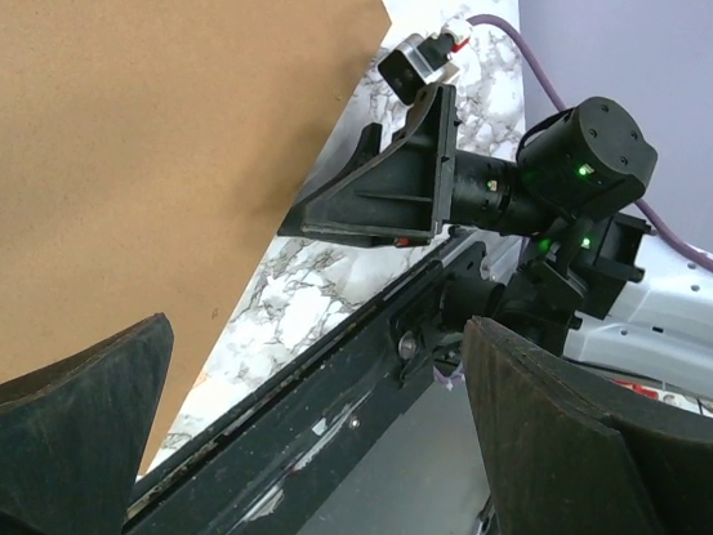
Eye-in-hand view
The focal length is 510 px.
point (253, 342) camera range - 37.2 cm.
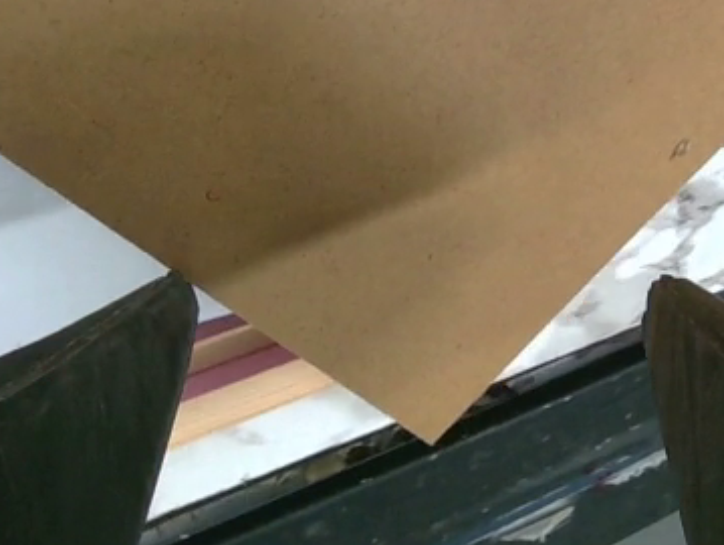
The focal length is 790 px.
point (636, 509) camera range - 37.4 cm.
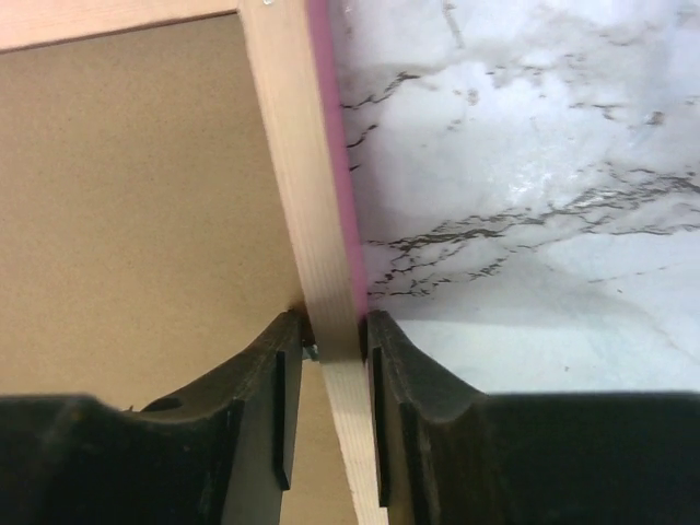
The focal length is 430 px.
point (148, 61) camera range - 11.9 cm.
